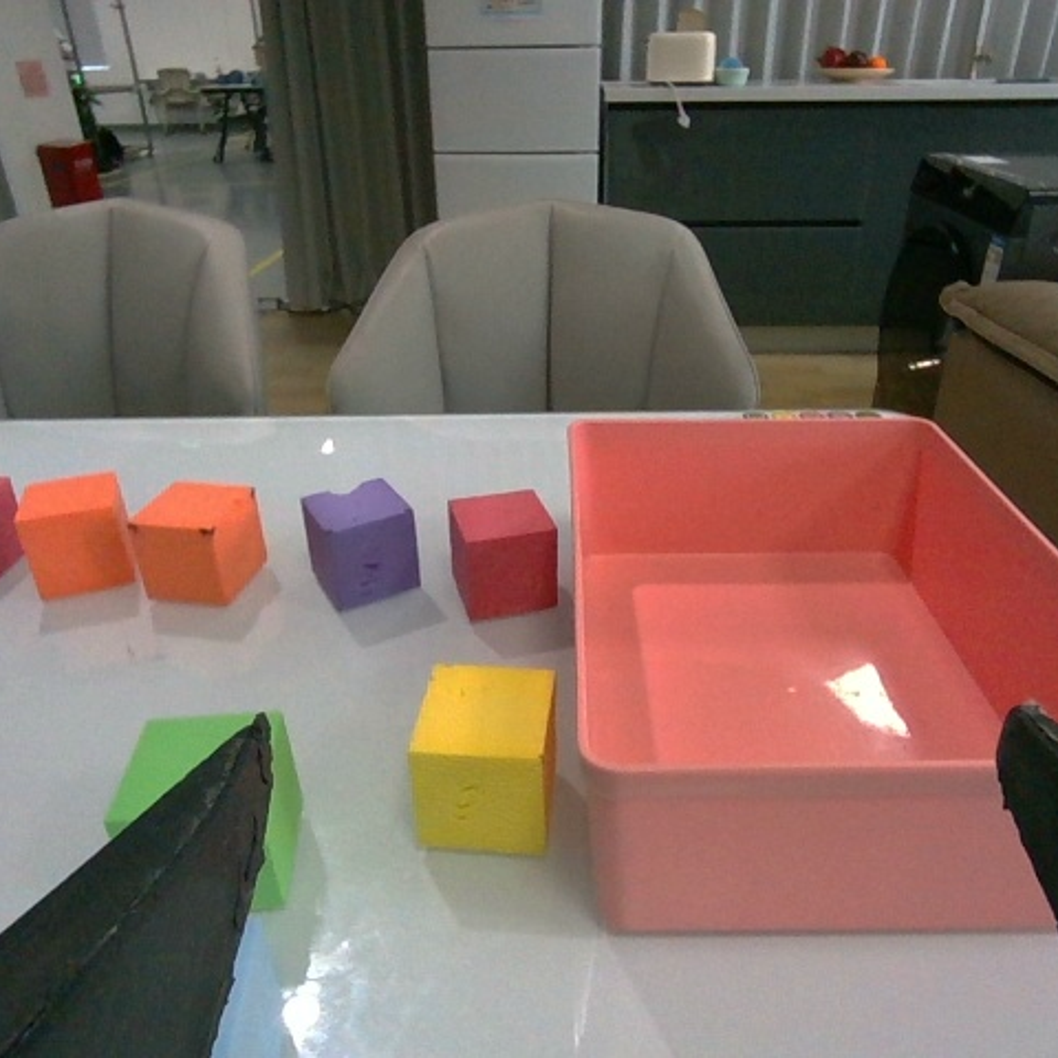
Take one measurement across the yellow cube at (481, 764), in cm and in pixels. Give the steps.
Actual span ≈ 8.5 cm
Edge pixels: (481, 666), (481, 851)
Span in pixels = 851 - 666 = 185 px
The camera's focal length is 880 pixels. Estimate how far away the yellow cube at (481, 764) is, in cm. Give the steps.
Depth = focal length × actual span / span in pixels = 880 × 8.5 / 185 = 40.4 cm
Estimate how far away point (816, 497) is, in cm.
60.5
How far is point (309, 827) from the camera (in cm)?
42.6
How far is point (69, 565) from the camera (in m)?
0.591
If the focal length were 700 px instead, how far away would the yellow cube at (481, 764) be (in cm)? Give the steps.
Depth = focal length × actual span / span in pixels = 700 × 8.5 / 185 = 32.2 cm
